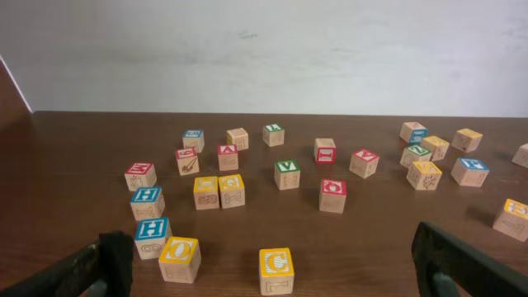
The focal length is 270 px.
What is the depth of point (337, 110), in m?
0.643
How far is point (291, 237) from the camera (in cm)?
31.3
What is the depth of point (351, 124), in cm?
58.8
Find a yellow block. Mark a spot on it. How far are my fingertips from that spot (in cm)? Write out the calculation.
Where the fingertips would meet: pixel (261, 243), depth ≈ 9.5 cm
Yellow block: pixel (275, 256), depth ≈ 25.1 cm
Ahead = object depth - fingertip depth = 25.1 - 9.5 = 15.6 cm
Right of the fingertips ≈ 1.2 cm
Down from the fingertips ≈ 6.8 cm
Straight-line distance = √(ahead² + right² + down²) = √(15.6² + 1.2² + 6.8²) = 17.1 cm
